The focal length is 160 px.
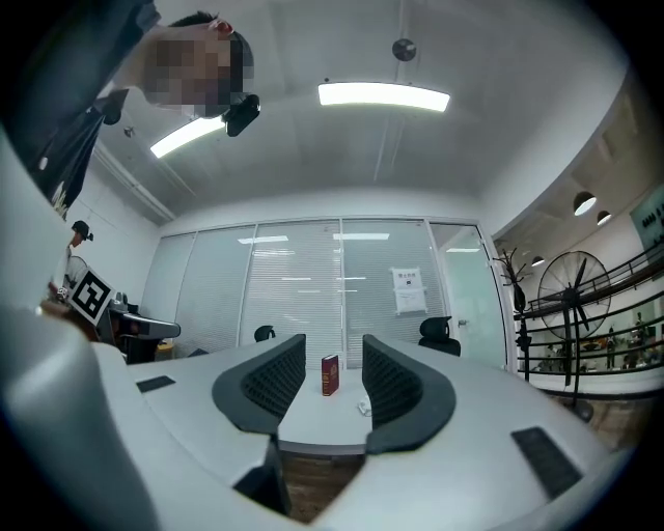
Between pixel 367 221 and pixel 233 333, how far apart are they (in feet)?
6.425

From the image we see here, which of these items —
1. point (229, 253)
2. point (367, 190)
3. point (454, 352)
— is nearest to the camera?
point (454, 352)

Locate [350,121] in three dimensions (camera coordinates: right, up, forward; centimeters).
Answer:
(24.2, 193.7, 174.6)

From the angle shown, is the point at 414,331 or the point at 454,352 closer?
the point at 454,352

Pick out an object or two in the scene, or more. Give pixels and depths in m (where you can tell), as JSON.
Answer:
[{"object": "wipes pack", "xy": [363, 408]}, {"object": "book", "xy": [330, 374], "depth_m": 0.796}]

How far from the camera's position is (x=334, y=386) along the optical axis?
803 mm

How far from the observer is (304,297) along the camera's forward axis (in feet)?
5.022

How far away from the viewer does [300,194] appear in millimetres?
2035

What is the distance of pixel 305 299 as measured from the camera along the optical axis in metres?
1.523

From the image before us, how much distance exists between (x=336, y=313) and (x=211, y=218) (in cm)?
232.0

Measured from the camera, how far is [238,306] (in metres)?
1.518

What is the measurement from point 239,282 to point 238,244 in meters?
0.520

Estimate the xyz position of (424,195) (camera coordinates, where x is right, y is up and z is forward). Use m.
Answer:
(1.290, 0.923, 1.920)

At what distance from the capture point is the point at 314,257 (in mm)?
1685

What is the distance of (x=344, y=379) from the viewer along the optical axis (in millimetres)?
995

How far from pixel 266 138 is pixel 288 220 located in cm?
144.3

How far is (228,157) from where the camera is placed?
2090 millimetres

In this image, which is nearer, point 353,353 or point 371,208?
point 353,353
